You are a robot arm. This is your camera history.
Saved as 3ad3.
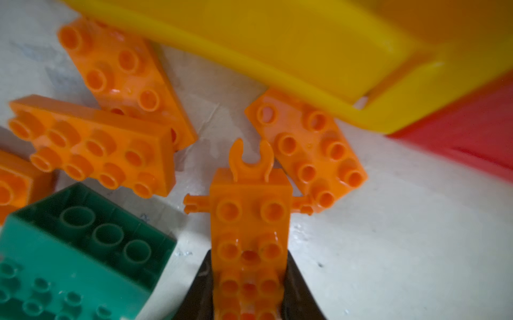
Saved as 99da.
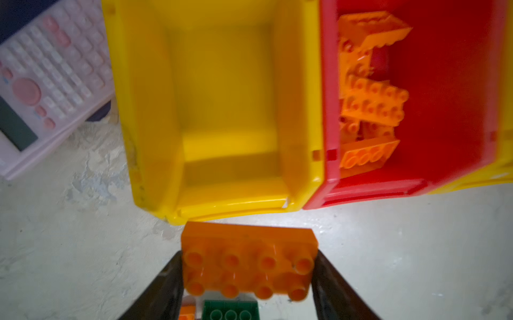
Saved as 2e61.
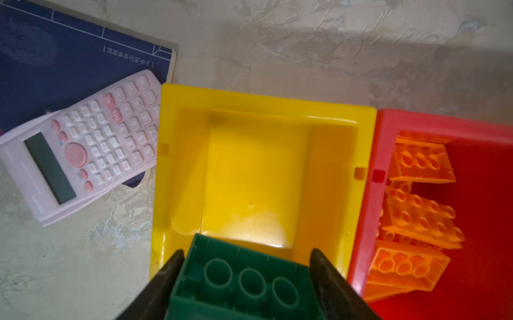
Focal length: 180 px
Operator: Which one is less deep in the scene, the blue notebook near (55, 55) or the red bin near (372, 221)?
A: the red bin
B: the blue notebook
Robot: A: the red bin
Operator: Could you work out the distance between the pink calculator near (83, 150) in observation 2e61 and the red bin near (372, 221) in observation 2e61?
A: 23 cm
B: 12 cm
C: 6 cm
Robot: A: 23 cm
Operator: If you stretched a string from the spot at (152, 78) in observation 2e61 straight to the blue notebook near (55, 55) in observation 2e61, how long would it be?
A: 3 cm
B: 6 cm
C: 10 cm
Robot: C: 10 cm
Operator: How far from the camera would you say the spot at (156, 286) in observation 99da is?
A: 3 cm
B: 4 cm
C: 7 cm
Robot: C: 7 cm
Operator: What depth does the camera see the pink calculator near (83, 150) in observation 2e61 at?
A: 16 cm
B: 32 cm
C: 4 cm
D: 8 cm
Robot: A: 16 cm
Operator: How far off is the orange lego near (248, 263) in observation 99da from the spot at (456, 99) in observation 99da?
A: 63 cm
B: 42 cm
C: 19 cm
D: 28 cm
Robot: C: 19 cm
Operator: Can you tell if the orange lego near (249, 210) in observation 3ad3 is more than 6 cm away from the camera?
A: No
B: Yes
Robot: B: Yes
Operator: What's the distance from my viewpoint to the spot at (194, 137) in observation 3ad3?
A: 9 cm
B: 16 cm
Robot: A: 9 cm
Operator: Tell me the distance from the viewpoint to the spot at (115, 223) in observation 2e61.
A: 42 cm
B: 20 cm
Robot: B: 20 cm
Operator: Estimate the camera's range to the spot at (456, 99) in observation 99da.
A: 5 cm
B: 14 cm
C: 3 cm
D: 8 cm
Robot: B: 14 cm
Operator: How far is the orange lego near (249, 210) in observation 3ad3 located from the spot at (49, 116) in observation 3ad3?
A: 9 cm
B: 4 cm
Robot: A: 9 cm
